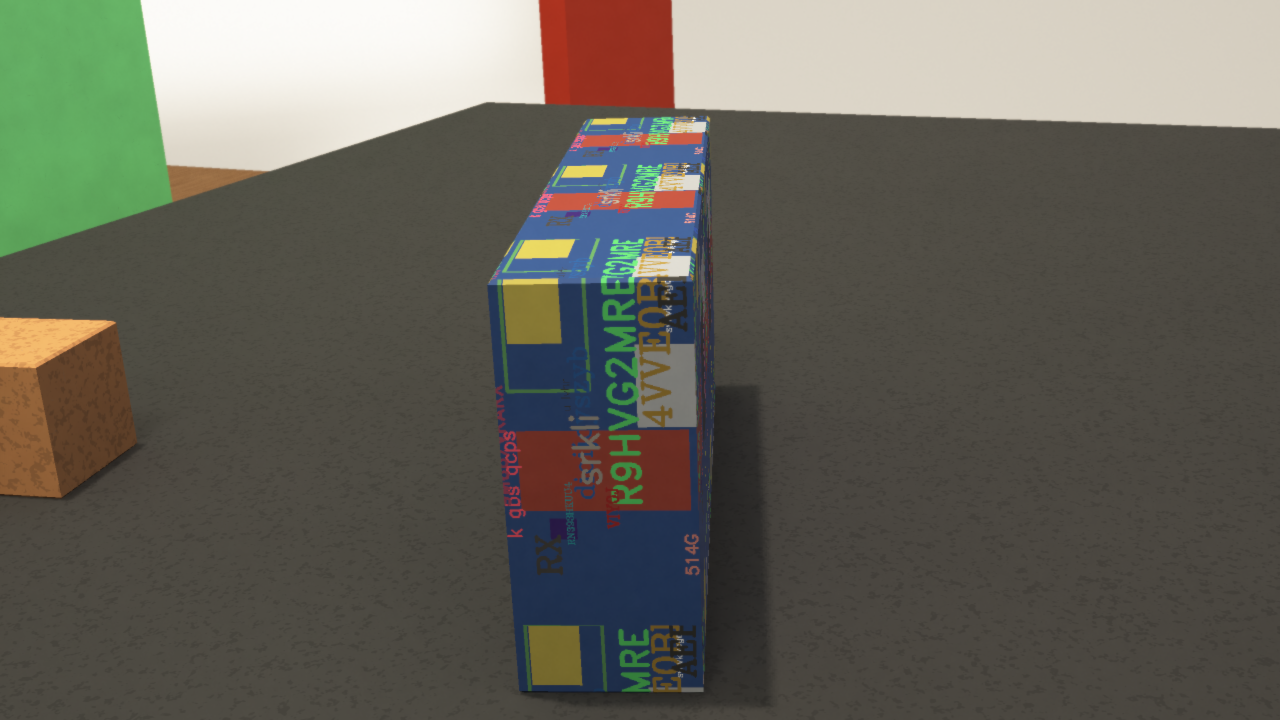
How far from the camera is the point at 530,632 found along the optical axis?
0.908 feet

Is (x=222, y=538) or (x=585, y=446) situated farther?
(x=222, y=538)

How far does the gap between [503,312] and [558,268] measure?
14 mm

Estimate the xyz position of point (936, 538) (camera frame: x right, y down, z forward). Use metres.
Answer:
(0.074, 0.045, 0.340)

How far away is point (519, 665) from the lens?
27.9 centimetres

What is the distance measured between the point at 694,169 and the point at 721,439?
0.097 metres

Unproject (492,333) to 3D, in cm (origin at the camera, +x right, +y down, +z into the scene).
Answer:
(-2.8, -0.5, 25.5)

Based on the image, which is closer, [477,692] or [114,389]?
[477,692]

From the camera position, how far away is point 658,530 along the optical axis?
26.7 cm

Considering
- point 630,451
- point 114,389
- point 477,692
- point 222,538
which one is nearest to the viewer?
point 630,451

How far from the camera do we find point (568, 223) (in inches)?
11.47

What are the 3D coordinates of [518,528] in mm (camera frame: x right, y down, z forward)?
(-24, 33, 269)

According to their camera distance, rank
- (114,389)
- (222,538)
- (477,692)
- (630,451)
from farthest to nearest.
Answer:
1. (114,389)
2. (222,538)
3. (477,692)
4. (630,451)

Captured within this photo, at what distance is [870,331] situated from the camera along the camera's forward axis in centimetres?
49.3

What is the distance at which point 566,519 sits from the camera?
0.267 metres

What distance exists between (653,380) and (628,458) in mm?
17

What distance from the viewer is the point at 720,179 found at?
0.745 metres

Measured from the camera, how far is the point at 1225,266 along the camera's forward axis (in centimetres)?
55.2

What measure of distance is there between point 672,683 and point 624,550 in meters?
0.032

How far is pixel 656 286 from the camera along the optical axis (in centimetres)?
25.0

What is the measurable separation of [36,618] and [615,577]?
14.6 centimetres
